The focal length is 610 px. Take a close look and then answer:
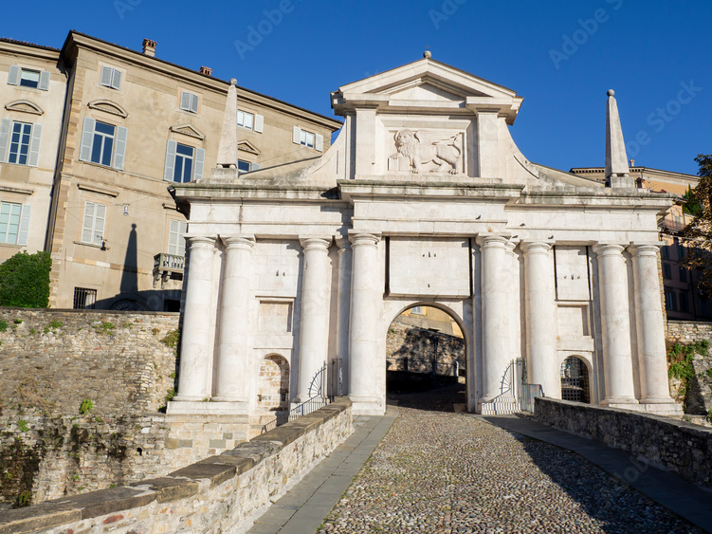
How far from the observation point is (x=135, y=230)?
30.3 m

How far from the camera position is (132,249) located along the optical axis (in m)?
30.2

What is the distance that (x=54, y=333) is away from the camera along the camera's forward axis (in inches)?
862

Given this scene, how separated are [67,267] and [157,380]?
947 centimetres

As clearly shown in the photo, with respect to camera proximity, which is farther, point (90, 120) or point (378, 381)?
point (90, 120)

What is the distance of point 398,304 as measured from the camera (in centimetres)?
2226

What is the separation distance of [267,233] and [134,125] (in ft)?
42.0

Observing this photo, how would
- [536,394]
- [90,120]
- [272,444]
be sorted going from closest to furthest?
[272,444] → [536,394] → [90,120]

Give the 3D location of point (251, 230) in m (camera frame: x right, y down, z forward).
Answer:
(-3.86, -1.34, 22.72)

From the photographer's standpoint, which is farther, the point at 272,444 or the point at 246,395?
the point at 246,395

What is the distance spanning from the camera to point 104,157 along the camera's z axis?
29.9 m

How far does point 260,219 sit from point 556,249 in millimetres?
11268

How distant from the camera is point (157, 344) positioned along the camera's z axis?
22434mm

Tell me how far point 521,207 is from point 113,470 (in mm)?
16899

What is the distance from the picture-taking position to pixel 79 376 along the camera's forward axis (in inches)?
844

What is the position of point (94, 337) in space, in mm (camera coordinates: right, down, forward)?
(-9316, 2503, 22085)

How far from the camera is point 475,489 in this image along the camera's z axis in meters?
8.63

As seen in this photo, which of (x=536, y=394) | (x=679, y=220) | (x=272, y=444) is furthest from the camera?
(x=679, y=220)

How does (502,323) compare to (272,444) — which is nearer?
(272,444)

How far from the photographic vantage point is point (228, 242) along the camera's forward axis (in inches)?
891

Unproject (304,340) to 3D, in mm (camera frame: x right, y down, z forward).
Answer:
(-1821, 2616, 21805)

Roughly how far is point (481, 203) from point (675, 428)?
13.7m

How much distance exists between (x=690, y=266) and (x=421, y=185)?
16.0 meters
